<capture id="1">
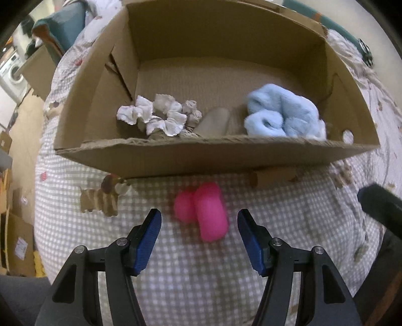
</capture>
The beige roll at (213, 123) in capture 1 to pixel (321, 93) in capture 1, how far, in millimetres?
~191 mm.
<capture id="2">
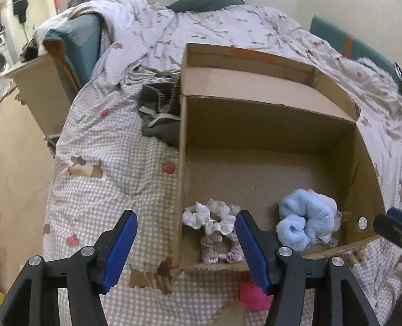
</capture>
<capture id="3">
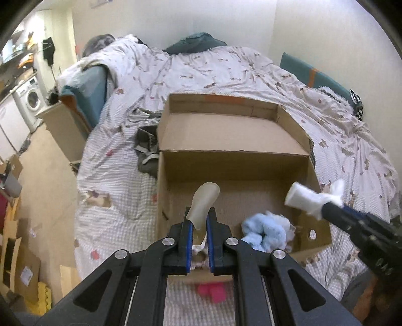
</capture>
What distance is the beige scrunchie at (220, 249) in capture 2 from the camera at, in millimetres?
~228 mm.
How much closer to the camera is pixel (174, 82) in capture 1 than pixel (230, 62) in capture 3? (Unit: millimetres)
765 mm.
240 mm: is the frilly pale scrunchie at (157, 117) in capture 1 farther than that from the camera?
No.
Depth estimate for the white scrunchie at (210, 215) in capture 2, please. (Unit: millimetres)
~234 mm.
